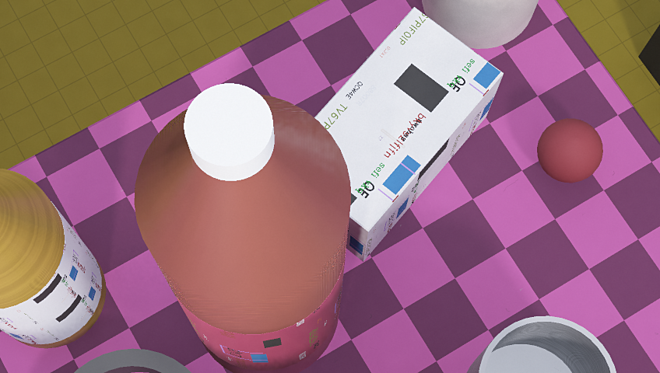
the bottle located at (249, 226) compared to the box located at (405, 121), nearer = The bottle
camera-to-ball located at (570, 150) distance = 66.4 cm
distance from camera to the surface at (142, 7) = 145.2 cm
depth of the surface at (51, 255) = 54.1 cm
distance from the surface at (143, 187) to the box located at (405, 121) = 22.9 cm
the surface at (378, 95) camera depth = 63.7 cm
